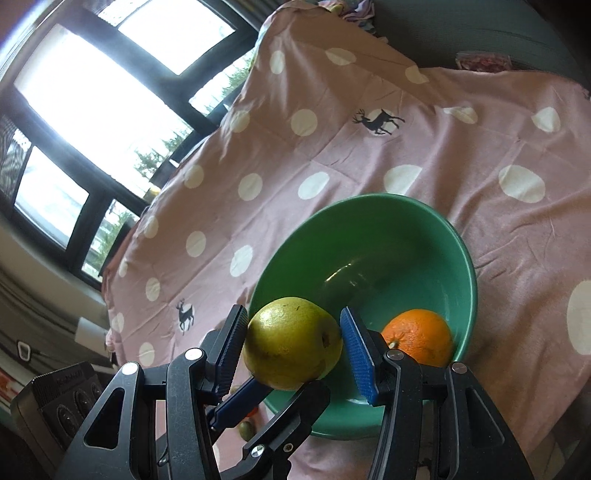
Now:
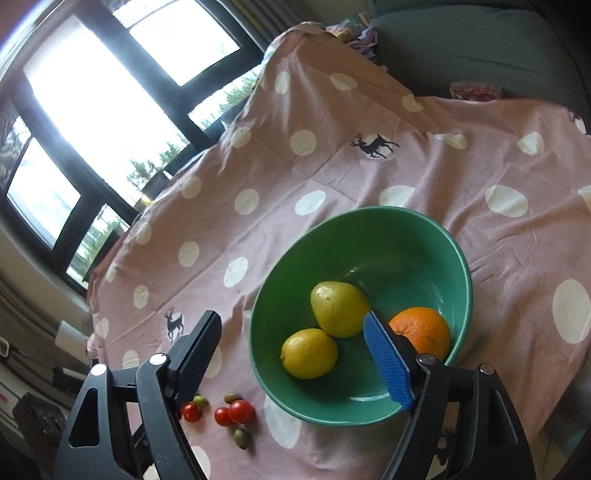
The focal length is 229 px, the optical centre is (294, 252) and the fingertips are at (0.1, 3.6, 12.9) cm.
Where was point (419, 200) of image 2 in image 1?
[426, 182]
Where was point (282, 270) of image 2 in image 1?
[280, 262]
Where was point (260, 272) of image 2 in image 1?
[264, 261]
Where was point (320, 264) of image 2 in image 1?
[319, 254]
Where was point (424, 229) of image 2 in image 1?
[425, 219]
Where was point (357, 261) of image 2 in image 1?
[358, 252]
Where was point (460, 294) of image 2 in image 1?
[464, 294]
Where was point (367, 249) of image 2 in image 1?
[368, 239]
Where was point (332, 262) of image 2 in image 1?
[333, 252]
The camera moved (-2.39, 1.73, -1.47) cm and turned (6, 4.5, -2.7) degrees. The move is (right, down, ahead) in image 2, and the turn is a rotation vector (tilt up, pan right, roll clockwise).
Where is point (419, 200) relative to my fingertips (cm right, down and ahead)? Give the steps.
Same point in image 1: (426, 182)
Lens distortion: too large to triangulate
Depth ≈ 26.9 cm
Right of the camera ≈ 16.8 cm
Down from the camera ≈ -7.0 cm
Offset = (right, down, depth) − fingertips = (16.8, -7.0, 26.9) − (0.1, 3.6, 12.9) = (16.7, -10.6, 14.0) cm
Between the fingers? no
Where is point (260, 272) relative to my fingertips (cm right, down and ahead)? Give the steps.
Same point in image 1: (264, 261)
Lens distortion: small
Corrected for the turn = (264, 261) rotated by (-6, -4.5, 2.7) degrees = (244, 284)
Shift in x = 244 − 260 = -16 px
Pixels from centre = 244 − 294 = -50 px
Depth = (focal length × move right − pixels from centre × move ahead) / shift = (229 × (-2.39) − (-50) × (-1.47)) / (-16) = (-547.31 − 73.5) / (-16) = -620.81 / (-16) = 38.8 cm
Right of the camera = (x − centre x) × depth / focal length = (260 − 294) × 38.8 / 229 = -5.8 cm
Down from the camera = (y − centre y) × depth / focal length = (272 − 252) × 38.8 / 229 = 3.4 cm
Offset = (right, down, depth) − fingertips = (-5.8, 3.4, 38.8) − (0.1, 3.6, 12.9) = (-5.9, -0.2, 25.9) cm
Between the fingers? no
